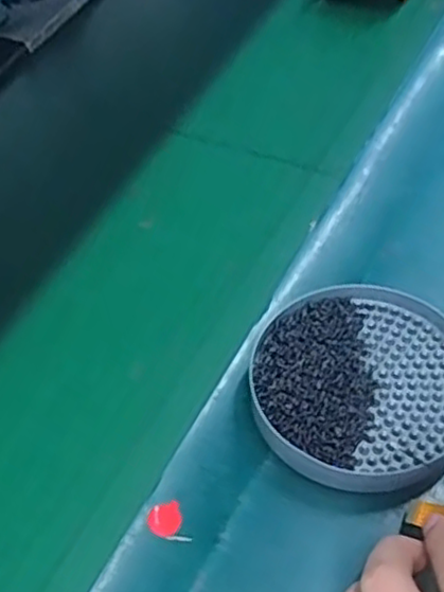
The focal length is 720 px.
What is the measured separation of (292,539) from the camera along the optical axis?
1.083 ft

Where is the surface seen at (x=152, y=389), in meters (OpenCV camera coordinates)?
(-0.040, 0.054, 0.414)

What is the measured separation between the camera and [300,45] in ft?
2.079

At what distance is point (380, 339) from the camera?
0.392m

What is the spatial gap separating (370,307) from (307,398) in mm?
74

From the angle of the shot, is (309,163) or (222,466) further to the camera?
(309,163)

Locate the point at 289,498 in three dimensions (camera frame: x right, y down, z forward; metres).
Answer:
(0.033, 0.099, 0.343)

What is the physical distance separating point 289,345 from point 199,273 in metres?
0.109

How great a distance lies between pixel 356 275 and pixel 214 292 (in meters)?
0.090

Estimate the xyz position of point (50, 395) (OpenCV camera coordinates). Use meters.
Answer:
(-0.097, 0.057, 0.406)

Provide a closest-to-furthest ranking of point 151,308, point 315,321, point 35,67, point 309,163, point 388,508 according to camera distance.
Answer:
point 388,508, point 315,321, point 151,308, point 309,163, point 35,67

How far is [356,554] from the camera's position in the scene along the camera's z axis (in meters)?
0.325

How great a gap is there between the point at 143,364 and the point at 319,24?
365 millimetres

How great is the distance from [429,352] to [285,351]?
77 millimetres

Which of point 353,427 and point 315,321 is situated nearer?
point 353,427

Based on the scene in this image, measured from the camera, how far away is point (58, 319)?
0.441m

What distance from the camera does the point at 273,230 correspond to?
488mm

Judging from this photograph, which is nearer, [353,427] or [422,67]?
[353,427]

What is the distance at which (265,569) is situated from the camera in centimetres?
32.1

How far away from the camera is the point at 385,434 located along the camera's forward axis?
1.163ft

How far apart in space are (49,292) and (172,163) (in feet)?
0.440

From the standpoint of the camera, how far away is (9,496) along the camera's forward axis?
37.3 centimetres

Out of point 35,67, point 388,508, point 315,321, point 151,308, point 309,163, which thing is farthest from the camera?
point 35,67
